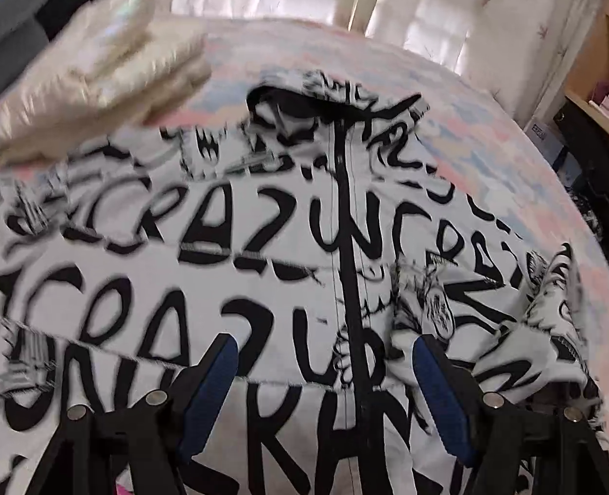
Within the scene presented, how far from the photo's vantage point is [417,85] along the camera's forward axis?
677 millimetres

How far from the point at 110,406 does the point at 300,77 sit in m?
0.511

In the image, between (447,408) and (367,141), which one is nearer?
(447,408)

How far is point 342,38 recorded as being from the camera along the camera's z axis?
2.797 ft

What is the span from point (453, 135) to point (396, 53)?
58.0 centimetres

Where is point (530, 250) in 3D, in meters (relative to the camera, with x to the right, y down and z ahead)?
(0.336, 0.001, 0.355)

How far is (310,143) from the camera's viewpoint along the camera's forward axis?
362 millimetres

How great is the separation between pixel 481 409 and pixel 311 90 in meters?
0.458

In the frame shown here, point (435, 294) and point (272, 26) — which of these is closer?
point (435, 294)

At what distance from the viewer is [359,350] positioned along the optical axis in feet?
0.715

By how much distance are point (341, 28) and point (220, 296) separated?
3.925 feet

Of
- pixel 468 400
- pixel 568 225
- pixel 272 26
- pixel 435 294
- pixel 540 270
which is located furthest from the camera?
pixel 272 26

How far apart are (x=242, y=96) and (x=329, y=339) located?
413mm

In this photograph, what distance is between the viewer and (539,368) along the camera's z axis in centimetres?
14.9

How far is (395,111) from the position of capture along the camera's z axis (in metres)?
0.409

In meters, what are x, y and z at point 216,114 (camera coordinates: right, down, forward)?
(-0.133, -0.198, 0.403)

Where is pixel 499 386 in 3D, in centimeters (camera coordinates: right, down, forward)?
(13.6, 9.6, 16.0)

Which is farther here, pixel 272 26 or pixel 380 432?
pixel 272 26

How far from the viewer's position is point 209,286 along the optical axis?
0.755 ft

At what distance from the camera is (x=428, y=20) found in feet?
3.031

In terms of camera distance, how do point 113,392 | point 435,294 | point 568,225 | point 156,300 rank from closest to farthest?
point 113,392
point 156,300
point 435,294
point 568,225

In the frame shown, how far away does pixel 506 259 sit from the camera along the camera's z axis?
1.068 feet

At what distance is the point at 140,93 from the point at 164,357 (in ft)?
1.075
